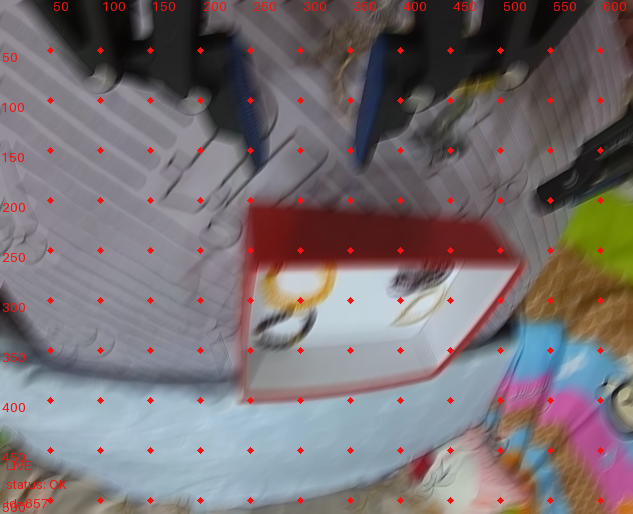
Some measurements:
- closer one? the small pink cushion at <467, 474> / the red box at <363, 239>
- The red box.
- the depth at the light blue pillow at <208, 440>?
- 0.441 metres.
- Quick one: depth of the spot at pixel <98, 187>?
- 0.181 metres.
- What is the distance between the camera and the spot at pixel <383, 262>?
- 0.192 metres.
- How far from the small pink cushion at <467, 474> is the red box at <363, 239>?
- 0.919 metres.
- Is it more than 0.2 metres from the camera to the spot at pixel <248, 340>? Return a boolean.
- True
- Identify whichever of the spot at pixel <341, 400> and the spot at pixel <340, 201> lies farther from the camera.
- The spot at pixel <341, 400>.
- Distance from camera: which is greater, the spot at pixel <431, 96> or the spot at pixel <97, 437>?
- The spot at pixel <97, 437>.
